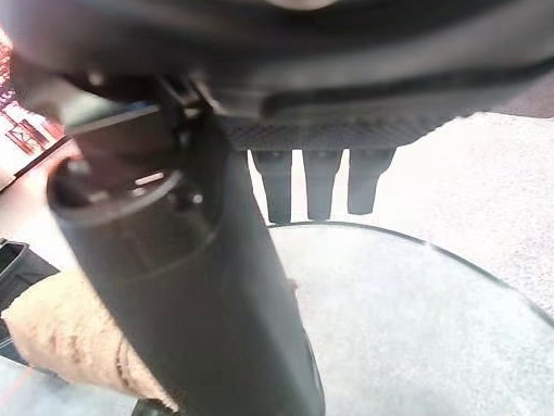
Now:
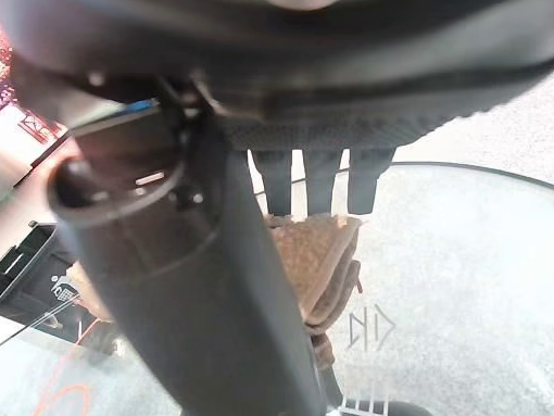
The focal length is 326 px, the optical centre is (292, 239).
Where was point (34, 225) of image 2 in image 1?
[3, 243]
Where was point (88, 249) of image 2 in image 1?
on the gripper
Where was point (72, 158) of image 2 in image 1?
on the gripper
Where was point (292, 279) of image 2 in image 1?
hidden
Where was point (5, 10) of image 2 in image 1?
on the gripper
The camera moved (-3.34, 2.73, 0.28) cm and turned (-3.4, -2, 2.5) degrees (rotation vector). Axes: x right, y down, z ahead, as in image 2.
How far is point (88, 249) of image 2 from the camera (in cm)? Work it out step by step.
Same point in image 1: it moves with the camera, so can't triangulate
Depth by eye: about 5.8 cm
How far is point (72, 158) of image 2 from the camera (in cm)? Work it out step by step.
Same point in image 1: it moves with the camera, so can't triangulate
Depth by eye: about 5.9 cm
